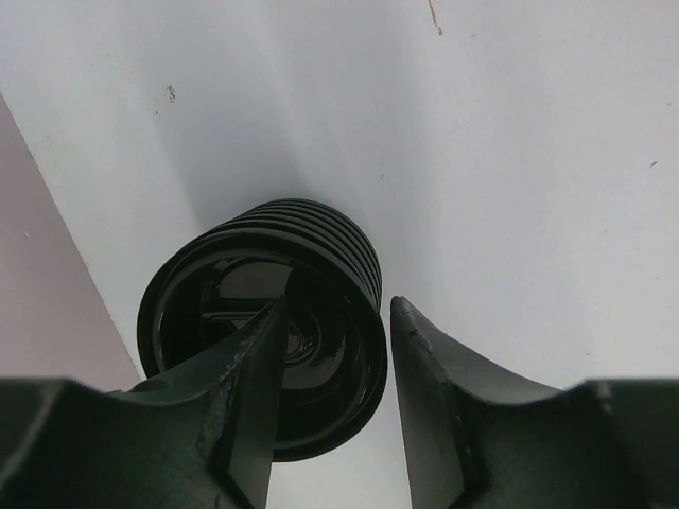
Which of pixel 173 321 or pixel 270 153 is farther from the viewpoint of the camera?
pixel 270 153

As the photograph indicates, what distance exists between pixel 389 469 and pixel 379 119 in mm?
207

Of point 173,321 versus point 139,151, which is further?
point 139,151

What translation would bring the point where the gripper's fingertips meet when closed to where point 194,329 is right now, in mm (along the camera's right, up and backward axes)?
(-55, -10, -9)

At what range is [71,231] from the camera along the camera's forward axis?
0.824 feet

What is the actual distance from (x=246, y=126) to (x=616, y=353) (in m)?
0.222

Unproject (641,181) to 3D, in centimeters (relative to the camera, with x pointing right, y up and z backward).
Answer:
(13.5, 3.4, -18.6)

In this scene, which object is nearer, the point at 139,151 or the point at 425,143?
the point at 425,143

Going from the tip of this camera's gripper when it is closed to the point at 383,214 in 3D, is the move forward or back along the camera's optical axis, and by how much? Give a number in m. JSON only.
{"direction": "forward", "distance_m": 0.062}

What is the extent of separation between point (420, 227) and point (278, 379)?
0.383 ft

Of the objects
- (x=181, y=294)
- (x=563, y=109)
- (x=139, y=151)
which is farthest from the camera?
(x=139, y=151)

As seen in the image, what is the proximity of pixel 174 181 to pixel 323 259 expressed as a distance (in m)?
0.130

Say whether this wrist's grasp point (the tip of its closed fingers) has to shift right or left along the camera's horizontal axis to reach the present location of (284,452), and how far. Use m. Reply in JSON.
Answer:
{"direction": "left", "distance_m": 0.020}

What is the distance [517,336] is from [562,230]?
0.060 m

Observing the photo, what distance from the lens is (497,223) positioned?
0.665 feet

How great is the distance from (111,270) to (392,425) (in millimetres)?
195

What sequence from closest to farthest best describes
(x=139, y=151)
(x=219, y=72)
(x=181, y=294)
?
(x=181, y=294), (x=219, y=72), (x=139, y=151)

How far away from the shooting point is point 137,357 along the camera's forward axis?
271 mm

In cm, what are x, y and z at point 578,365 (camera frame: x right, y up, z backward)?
(12.4, -5.7, -21.6)

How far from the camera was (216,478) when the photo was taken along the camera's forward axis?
0.069 m

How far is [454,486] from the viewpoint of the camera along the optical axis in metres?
0.071

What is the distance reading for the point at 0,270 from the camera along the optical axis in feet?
0.808

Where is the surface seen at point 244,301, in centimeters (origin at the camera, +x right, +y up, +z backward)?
(-3.8, -1.7, -15.8)

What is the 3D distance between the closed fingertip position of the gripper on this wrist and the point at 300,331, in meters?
0.019

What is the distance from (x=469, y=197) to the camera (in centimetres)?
20.1

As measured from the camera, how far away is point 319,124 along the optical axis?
0.204 metres

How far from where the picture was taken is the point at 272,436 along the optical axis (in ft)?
0.376
